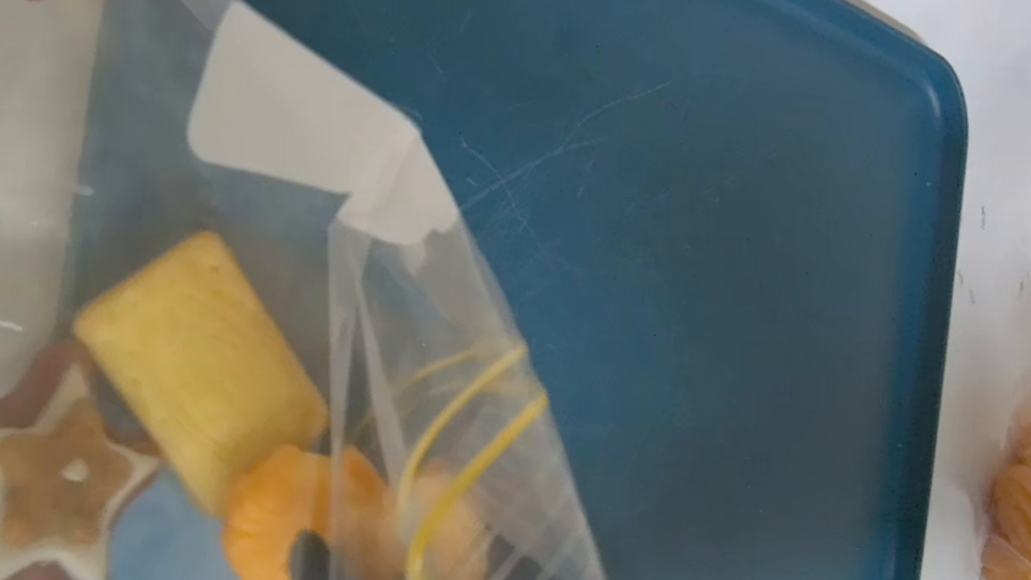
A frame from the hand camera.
Question: What is the Euclidean distance between the pale yellow block at (188, 347) and the blue tray at (696, 141)?
1: 19.0 cm
2: 35.1 cm
Answer: 1: 19.0 cm

Question: distance camera the blue tray
1: 121.0 cm
2: 56.3 cm
3: 12.2 cm
4: 26.2 cm
Answer: 4: 26.2 cm

Question: The pale yellow block at (188, 347), length end to end?
1: 4.6 cm
2: 9.6 cm
Answer: 1: 4.6 cm

